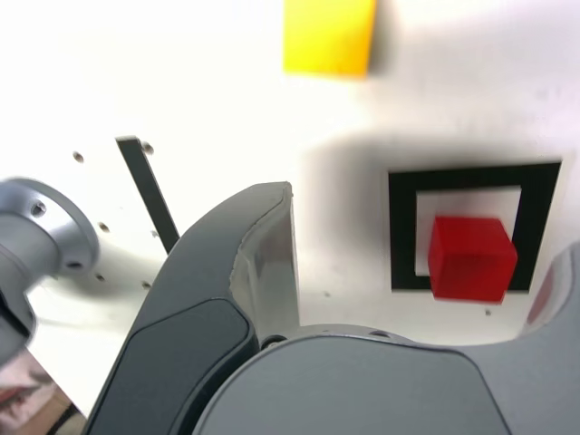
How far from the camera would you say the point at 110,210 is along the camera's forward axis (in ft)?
0.983

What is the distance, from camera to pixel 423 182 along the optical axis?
228mm

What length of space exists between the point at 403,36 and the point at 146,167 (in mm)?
195

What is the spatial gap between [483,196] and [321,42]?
0.475ft

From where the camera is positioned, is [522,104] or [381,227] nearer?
[522,104]

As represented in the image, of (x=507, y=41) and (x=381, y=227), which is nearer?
(x=507, y=41)

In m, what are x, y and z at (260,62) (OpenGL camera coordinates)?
(-0.016, 0.092, -0.208)

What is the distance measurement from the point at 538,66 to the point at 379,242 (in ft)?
0.457

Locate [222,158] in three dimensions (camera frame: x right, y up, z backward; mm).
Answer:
(-46, 42, -249)

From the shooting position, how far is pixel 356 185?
239mm

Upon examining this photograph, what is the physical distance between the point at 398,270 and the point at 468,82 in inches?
5.51

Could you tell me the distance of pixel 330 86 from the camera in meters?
0.207

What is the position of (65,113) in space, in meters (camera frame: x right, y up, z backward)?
(-0.162, 0.076, -0.256)

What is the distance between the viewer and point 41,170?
0.290 metres

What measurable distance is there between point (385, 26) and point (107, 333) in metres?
0.415

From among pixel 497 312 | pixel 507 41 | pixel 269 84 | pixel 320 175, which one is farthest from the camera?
pixel 497 312

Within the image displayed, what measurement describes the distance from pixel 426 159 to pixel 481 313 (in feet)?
0.467

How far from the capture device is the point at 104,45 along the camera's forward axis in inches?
8.72

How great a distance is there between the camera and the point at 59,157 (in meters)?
0.279

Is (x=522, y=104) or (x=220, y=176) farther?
(x=220, y=176)

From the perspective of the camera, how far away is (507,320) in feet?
0.902

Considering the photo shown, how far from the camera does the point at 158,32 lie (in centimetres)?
21.0

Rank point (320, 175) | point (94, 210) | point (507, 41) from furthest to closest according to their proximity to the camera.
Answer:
point (94, 210)
point (320, 175)
point (507, 41)
